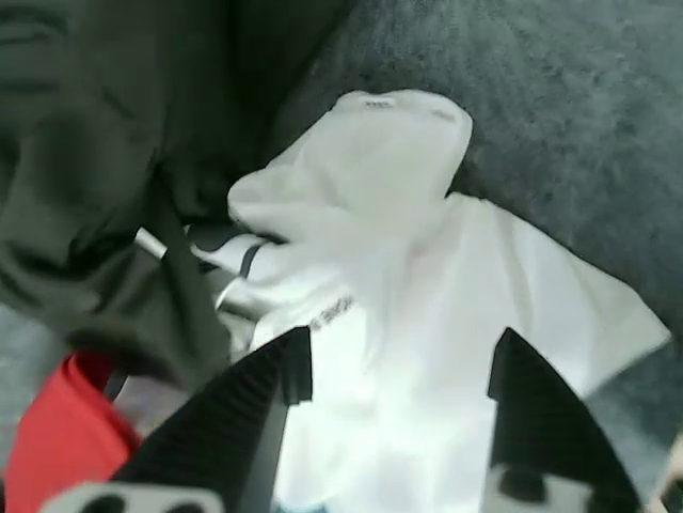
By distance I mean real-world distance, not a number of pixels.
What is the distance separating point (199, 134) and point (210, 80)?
19 millimetres

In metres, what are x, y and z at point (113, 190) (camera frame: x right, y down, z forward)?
(-0.081, -0.024, 0.172)

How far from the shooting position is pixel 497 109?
18.8 centimetres

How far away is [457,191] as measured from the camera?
19.9cm

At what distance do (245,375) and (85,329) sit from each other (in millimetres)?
114

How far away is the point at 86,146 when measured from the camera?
0.172m

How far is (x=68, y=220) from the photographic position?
0.547 feet

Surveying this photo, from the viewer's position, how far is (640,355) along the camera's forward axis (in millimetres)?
198

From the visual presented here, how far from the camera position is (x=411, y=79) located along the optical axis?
0.191 metres

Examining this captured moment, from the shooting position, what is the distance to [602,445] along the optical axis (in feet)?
0.280

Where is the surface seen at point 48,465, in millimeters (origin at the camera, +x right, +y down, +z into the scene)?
(-113, 80, 187)

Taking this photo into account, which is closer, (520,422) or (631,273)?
(520,422)

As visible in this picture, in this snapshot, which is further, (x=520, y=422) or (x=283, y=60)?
(x=283, y=60)

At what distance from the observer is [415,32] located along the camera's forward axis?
18.6cm

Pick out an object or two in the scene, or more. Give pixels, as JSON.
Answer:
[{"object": "white shirt", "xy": [427, 278]}]

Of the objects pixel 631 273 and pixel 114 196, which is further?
pixel 631 273

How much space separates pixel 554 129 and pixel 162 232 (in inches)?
6.17

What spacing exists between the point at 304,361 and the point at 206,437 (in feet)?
0.122
